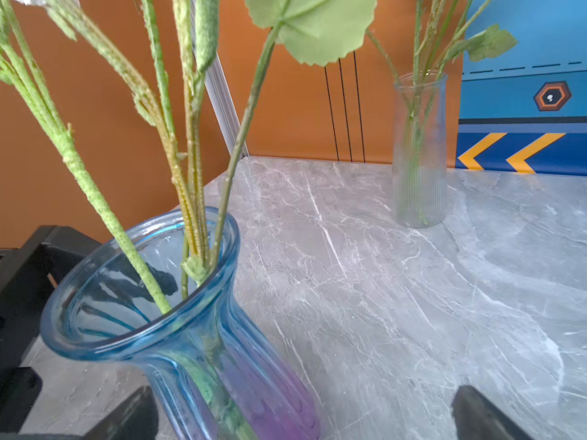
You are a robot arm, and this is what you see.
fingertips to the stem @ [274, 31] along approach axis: 10.4 cm
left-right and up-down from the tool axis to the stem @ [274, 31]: left: 1.2 cm, then up: 10.2 cm
